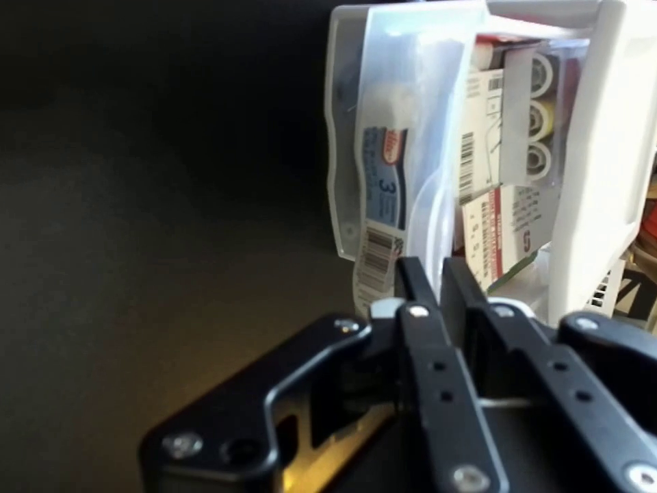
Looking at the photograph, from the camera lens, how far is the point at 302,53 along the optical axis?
317 mm

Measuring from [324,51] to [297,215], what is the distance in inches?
4.30

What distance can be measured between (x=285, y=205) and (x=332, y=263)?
76 millimetres

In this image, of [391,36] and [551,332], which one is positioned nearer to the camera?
[551,332]

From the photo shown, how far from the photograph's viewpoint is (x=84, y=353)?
0.252 metres

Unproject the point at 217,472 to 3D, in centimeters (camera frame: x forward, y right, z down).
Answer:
(8.3, -1.8, 3.7)

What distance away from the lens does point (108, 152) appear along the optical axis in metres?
0.239

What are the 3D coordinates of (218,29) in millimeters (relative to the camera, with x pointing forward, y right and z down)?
(269, -58, -115)

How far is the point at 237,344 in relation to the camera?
1.084ft

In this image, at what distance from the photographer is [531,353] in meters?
0.102

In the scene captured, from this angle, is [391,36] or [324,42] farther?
[324,42]

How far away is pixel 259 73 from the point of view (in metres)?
0.295

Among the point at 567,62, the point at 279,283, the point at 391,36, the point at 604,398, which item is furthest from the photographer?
the point at 279,283

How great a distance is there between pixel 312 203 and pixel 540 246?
154mm

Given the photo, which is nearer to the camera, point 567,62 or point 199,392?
point 567,62

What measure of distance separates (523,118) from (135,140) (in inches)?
7.53

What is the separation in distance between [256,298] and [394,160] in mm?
183

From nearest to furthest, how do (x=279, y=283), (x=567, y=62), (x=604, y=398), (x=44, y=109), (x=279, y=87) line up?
(x=604, y=398), (x=44, y=109), (x=567, y=62), (x=279, y=87), (x=279, y=283)

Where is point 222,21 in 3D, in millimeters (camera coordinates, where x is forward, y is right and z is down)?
(270, -56, -120)

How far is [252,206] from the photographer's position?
0.314 meters

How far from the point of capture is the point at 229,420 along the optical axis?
0.090 m

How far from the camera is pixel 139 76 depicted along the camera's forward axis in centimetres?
24.3

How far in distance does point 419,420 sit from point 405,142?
11.2cm
